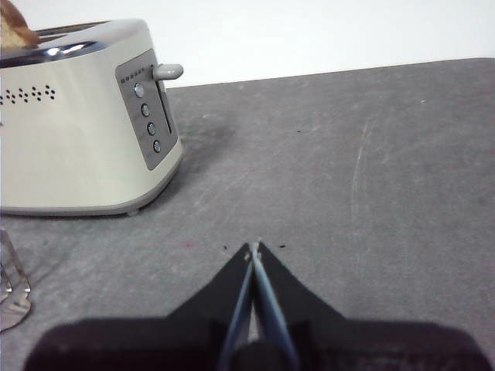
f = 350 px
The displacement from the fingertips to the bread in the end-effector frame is 210 millimetres left, 83 millimetres up and 232 millimetres forward.
